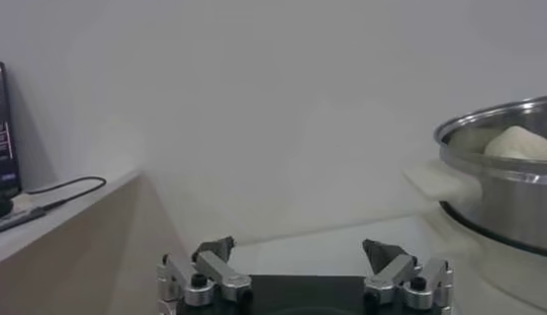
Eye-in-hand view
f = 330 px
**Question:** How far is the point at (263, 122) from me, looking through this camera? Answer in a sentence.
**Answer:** It's 64.8 centimetres away.

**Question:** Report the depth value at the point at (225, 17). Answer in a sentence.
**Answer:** I'd estimate 62.1 centimetres.

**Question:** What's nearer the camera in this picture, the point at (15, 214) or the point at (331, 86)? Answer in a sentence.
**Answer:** That would be the point at (15, 214).

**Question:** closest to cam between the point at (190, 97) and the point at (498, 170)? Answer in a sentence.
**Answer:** The point at (498, 170) is nearer the lens.

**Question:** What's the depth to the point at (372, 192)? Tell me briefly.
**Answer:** Close to 64.8 centimetres.

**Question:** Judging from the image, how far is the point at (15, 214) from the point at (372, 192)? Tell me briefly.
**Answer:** Just about 59.0 centimetres.

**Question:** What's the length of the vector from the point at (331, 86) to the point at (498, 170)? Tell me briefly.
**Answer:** Estimated: 39.8 centimetres.

